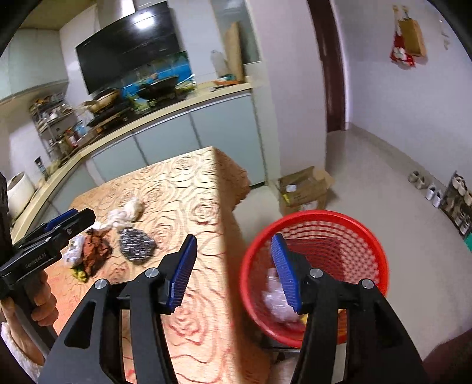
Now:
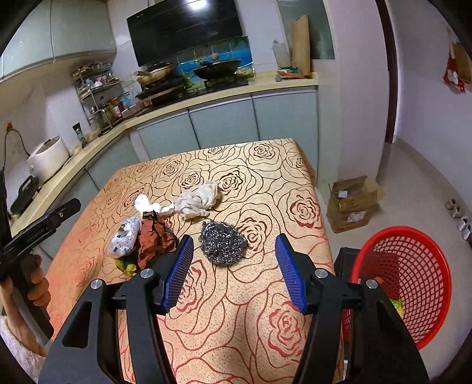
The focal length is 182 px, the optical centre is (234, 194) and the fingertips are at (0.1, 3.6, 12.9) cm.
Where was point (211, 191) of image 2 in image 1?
[133, 205]
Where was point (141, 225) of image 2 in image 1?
[85, 240]
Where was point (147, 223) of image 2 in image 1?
[88, 237]
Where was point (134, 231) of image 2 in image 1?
[80, 244]
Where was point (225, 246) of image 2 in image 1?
[135, 248]
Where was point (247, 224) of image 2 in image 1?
[158, 229]
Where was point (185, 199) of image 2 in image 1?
[114, 215]
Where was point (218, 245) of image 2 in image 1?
[128, 247]
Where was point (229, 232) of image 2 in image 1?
[139, 237]
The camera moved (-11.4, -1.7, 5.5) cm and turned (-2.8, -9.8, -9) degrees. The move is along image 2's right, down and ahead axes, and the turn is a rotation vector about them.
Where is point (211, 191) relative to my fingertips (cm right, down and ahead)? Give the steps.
Same point in image 1: (133, 205)
Lens distortion: too large to triangulate
Depth by eye ≈ 32.0 cm
Right of the camera = (x - centre x) × depth / focal length = (211 - 234) × 32.0 / 182 = -4.0 cm
Down from the camera = (y - centre y) × depth / focal length = (191 - 194) × 32.0 / 182 = -0.5 cm
From the fingertips = (right, down, depth) - fingertips = (-4.0, -0.5, 32.0) - (0.1, 3.6, 12.9) = (-4.1, -4.1, 19.1) cm
Would the fingertips close on that exact spot? no
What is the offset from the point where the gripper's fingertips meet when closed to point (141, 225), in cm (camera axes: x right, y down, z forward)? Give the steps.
Same point in image 1: (85, 240)
Lens distortion: too large to triangulate
Depth by eye ≈ 26.3 cm
Right of the camera ≈ -15.0 cm
Down from the camera ≈ 5.1 cm
From the fingertips = (right, down, depth) - fingertips = (-15.0, 5.1, 26.3) - (0.1, 3.6, 12.9) = (-15.1, 1.5, 13.4) cm
Would the fingertips close on that exact spot? no
